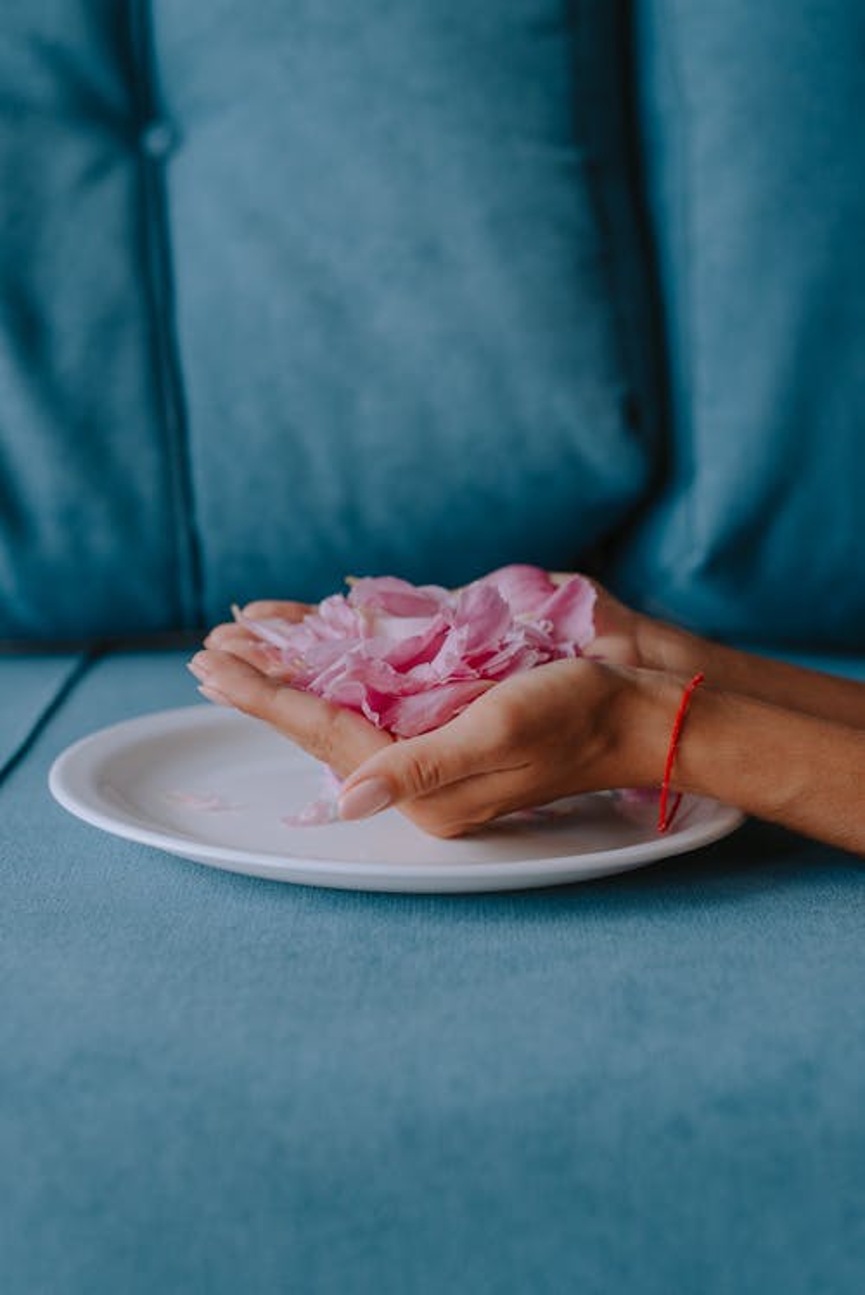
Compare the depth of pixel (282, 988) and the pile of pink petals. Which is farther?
The pile of pink petals
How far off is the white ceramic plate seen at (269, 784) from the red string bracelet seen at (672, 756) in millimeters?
180mm
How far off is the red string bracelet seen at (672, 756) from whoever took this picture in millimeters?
772mm
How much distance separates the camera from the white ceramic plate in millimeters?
864mm
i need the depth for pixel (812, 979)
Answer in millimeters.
683mm
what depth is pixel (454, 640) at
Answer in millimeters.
780mm
